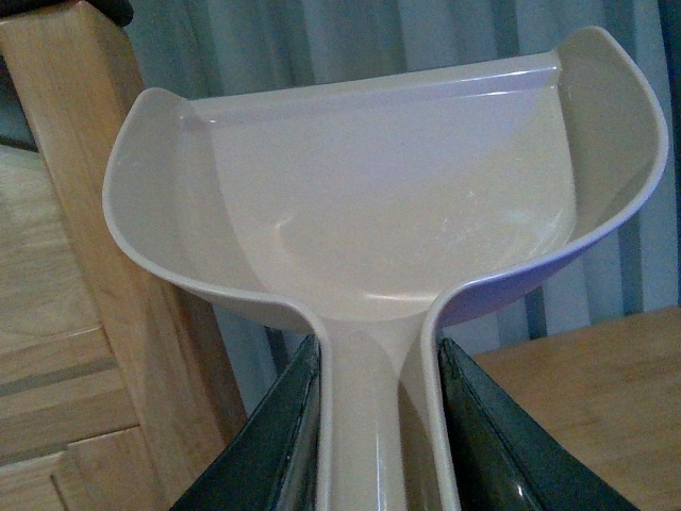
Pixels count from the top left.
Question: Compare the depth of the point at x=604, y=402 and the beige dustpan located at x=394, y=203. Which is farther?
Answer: the point at x=604, y=402

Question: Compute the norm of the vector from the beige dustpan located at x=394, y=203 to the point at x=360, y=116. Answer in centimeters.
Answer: 5.1 cm

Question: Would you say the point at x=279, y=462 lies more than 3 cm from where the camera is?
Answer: yes

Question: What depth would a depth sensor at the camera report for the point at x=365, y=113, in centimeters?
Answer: 21.1 cm

